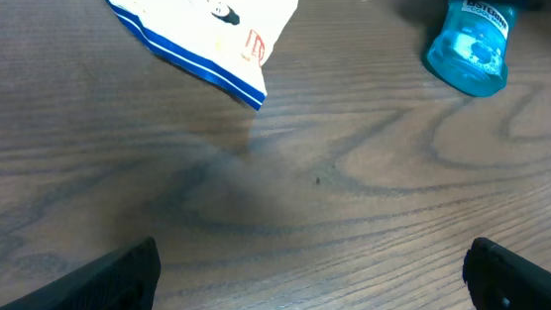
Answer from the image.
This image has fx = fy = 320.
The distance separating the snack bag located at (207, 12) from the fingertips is 155 mm.
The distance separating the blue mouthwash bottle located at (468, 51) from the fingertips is 262 mm.
